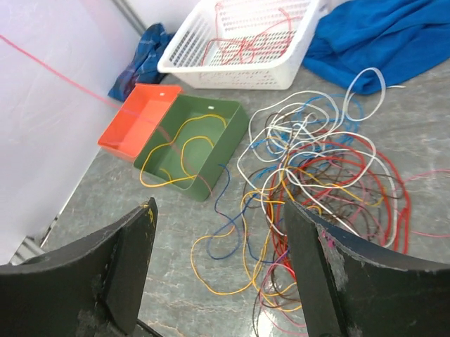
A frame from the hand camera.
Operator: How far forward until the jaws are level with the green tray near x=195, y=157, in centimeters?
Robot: Roughly 32.2 centimeters.
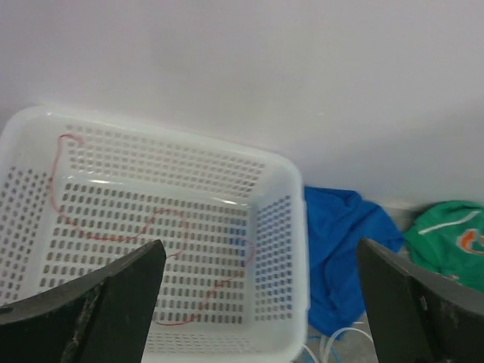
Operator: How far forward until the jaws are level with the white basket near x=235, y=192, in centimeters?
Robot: Roughly 26.1 centimeters.
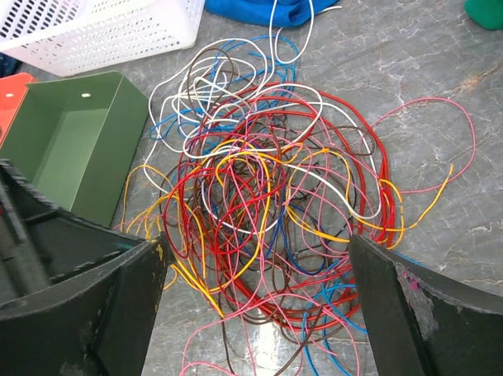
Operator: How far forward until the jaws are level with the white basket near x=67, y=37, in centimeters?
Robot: Roughly 34.9 centimeters.
